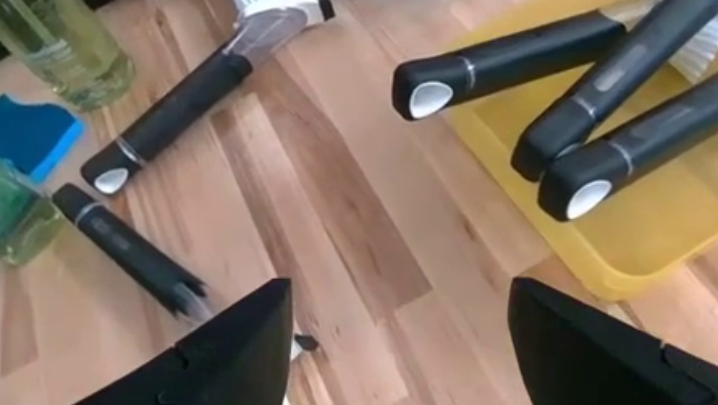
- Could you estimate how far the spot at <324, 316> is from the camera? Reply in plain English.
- About 34.0 centimetres from the camera.
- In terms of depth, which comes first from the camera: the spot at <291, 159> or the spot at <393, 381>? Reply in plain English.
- That would be the spot at <393, 381>.
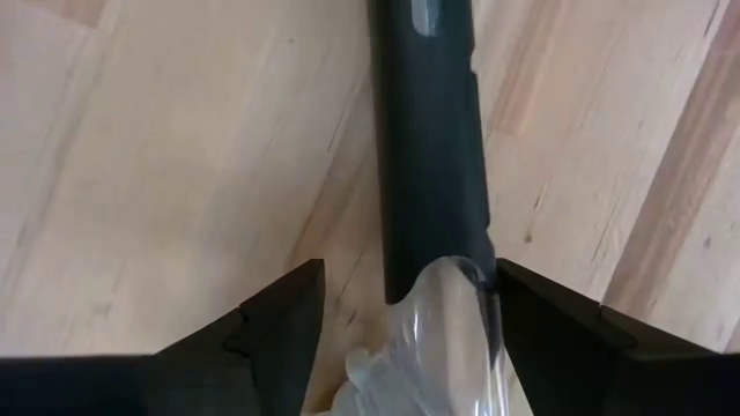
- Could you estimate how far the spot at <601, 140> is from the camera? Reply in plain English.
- About 11.7 centimetres from the camera.
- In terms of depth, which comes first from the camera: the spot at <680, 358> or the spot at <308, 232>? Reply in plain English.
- That would be the spot at <680, 358>.
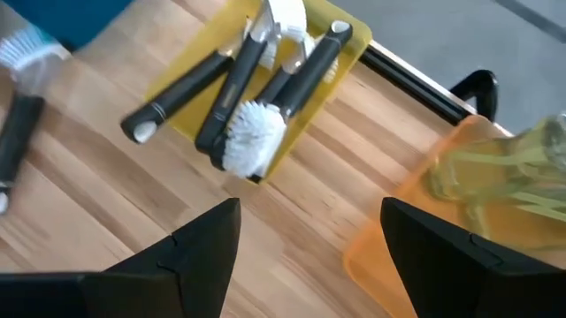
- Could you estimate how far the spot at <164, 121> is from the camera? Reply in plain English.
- About 32.2 centimetres from the camera.
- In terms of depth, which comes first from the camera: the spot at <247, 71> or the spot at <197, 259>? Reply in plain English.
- That would be the spot at <197, 259>.
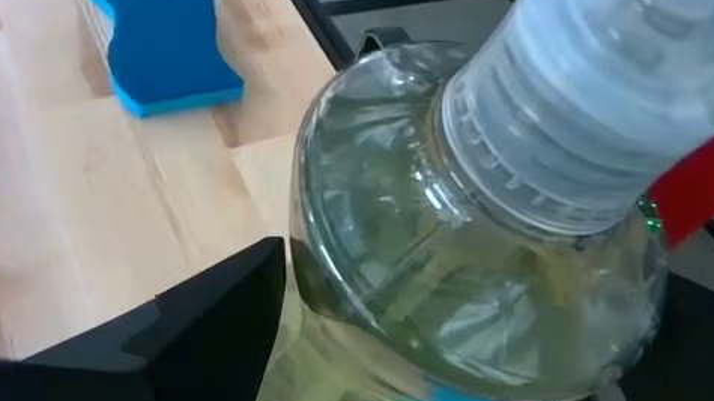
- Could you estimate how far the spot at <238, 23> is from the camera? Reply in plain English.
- About 34.8 centimetres from the camera.
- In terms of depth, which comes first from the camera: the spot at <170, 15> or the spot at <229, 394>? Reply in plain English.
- That would be the spot at <229, 394>.
